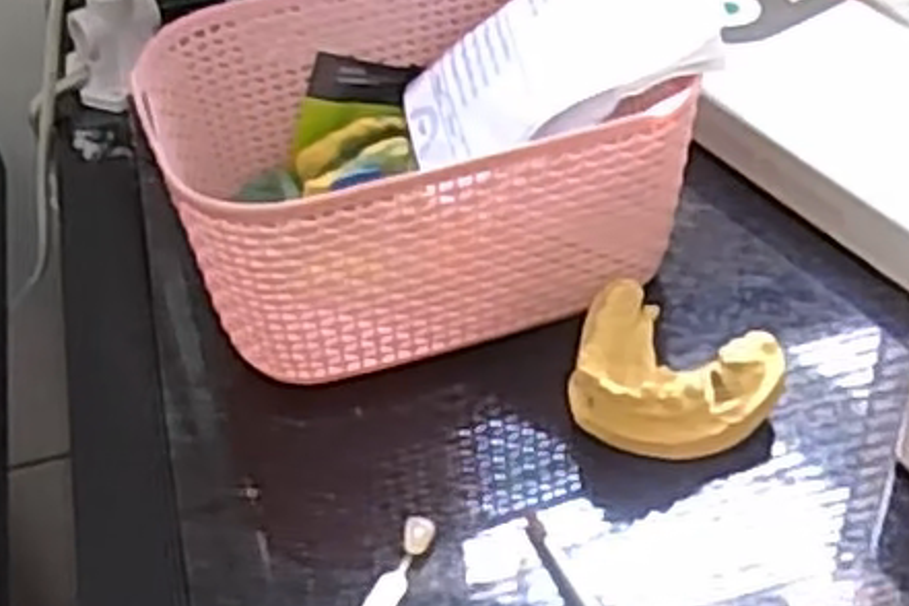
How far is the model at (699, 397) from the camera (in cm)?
38.6
